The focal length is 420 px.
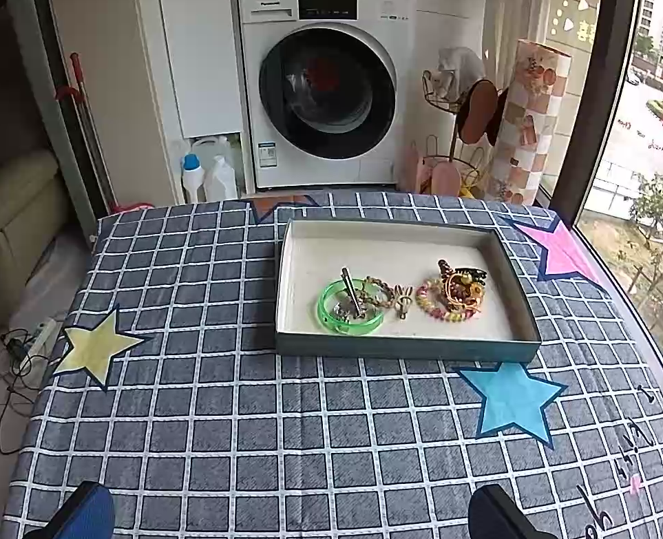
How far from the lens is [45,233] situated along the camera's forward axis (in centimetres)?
120.6

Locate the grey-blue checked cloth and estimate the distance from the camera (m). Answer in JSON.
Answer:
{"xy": [285, 444], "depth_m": 0.386}

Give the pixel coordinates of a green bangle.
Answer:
(348,310)

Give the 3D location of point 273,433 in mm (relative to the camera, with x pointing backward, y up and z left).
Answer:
(-394, -161, 56)

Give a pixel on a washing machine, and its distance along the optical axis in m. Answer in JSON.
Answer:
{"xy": [326, 100], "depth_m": 1.363}

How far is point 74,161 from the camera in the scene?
113.0cm

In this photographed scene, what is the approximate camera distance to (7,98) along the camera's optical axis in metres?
1.027

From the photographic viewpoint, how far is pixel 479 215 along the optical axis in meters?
0.740

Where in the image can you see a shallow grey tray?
(405, 347)

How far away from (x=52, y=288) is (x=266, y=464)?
1.207 m

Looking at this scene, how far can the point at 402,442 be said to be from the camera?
39.6cm

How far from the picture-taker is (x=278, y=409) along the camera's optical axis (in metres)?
0.417

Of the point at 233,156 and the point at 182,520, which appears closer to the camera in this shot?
the point at 182,520

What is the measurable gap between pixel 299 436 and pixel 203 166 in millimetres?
1278

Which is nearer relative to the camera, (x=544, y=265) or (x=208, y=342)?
(x=208, y=342)

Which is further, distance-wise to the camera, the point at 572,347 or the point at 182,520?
the point at 572,347

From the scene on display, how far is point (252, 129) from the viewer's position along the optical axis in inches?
55.61

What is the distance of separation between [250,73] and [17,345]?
111.2 centimetres

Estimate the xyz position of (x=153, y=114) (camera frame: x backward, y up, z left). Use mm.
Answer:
(-1180, 506, 527)

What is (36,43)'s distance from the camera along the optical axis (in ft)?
2.712

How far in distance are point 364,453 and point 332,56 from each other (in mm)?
1216
